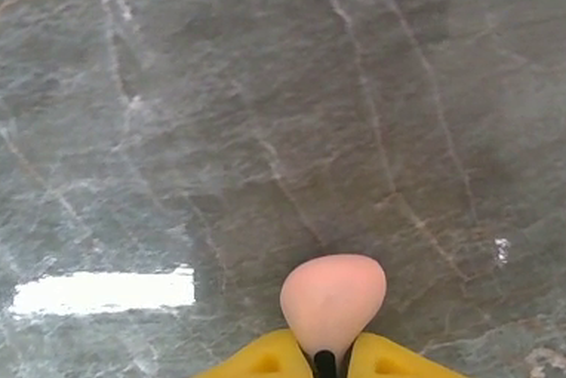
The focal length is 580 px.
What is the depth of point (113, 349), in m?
0.10
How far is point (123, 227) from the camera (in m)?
0.09
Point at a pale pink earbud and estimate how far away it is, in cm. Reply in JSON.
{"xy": [332, 301], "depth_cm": 9.0}
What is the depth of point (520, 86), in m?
0.09
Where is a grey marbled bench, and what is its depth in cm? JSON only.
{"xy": [479, 20], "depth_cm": 8.4}
